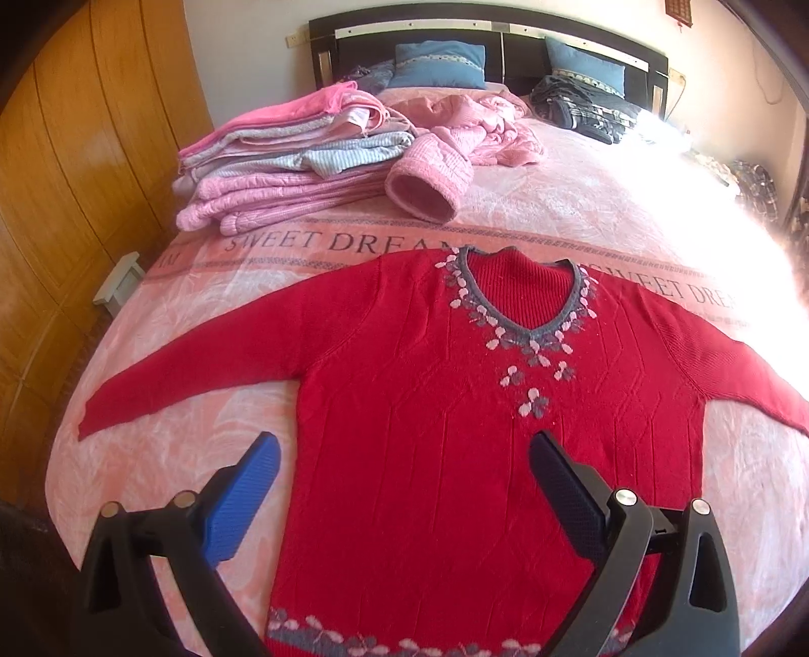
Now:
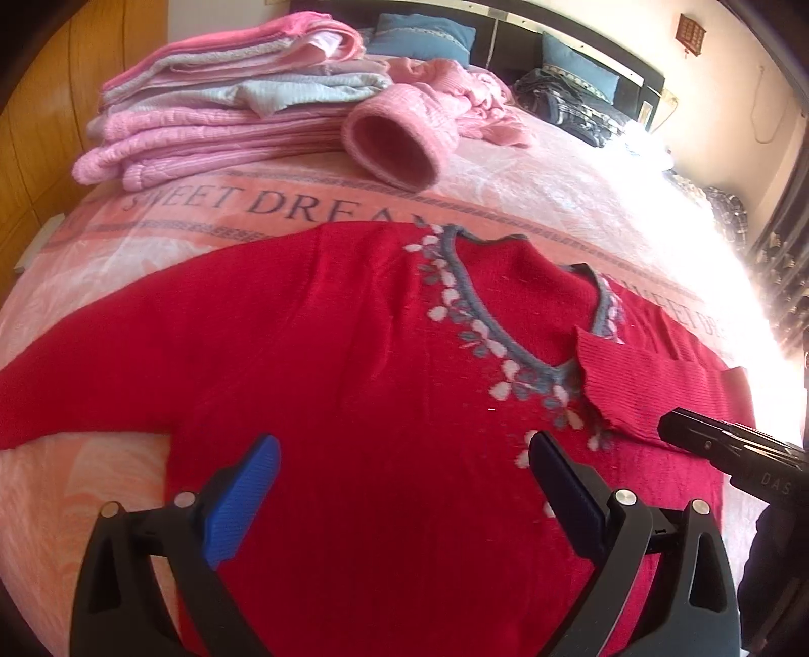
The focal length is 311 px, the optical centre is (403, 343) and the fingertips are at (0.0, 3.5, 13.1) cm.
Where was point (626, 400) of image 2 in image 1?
[590, 350]
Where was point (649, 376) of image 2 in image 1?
[615, 336]
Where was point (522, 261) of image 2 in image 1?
[513, 264]
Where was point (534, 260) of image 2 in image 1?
[522, 263]
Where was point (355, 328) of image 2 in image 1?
[406, 315]
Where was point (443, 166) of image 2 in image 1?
[458, 203]
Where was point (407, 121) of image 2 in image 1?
[427, 176]
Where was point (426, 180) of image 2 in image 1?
[448, 215]
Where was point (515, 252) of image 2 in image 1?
[508, 259]
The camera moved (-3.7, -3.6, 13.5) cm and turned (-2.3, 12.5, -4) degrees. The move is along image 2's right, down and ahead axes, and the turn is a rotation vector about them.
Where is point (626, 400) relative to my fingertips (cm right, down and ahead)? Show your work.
Same point in image 1: (590, 350)
Lens distortion: too large to triangulate
Estimated depth ≈ 18.1 cm
Right of the camera ≈ 16.2 cm
Down from the camera ≈ 4.1 cm
From the fingertips = (right, down, depth) − fingertips = (16.2, 4.1, 18.1) − (0.0, 3.5, 13.1) = (16.2, 0.6, 5.0) cm
Would closing now pinch that exact spot? no
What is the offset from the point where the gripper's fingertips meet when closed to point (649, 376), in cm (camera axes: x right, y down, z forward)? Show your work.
Same point in image 1: (615, 336)
Lens distortion: too large to triangulate
Estimated depth ≈ 19.8 cm
Right of the camera ≈ 20.4 cm
Down from the camera ≈ 2.7 cm
From the fingertips = (right, down, depth) − fingertips = (20.4, 2.7, 19.8) − (0.0, 3.5, 13.1) = (20.4, -0.8, 6.7) cm
Would closing now pinch that exact spot? no
